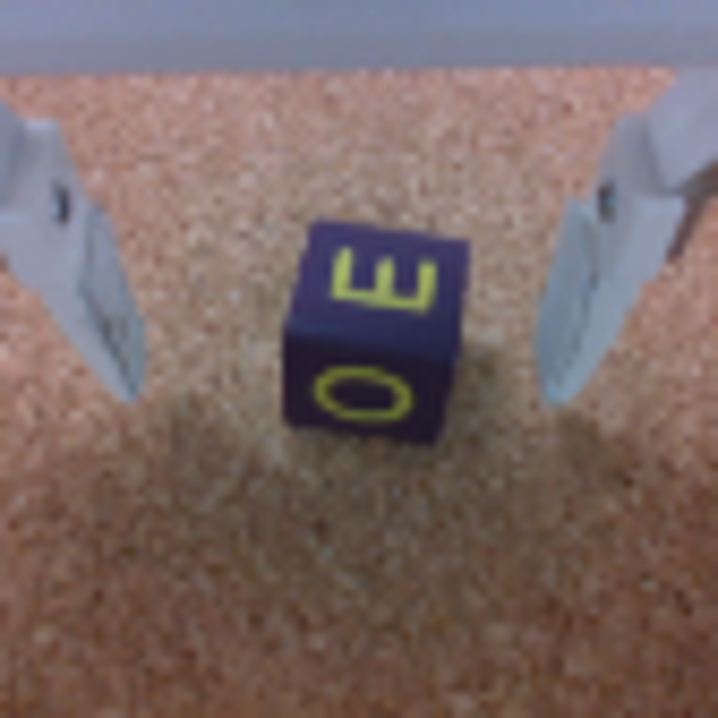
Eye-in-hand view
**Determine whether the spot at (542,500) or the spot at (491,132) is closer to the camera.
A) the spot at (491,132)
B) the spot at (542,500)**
B

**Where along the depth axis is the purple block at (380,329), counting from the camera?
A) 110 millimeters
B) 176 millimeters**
B

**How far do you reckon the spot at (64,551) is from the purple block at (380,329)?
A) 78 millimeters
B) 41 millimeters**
A

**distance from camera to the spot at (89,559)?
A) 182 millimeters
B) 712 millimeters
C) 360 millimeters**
A

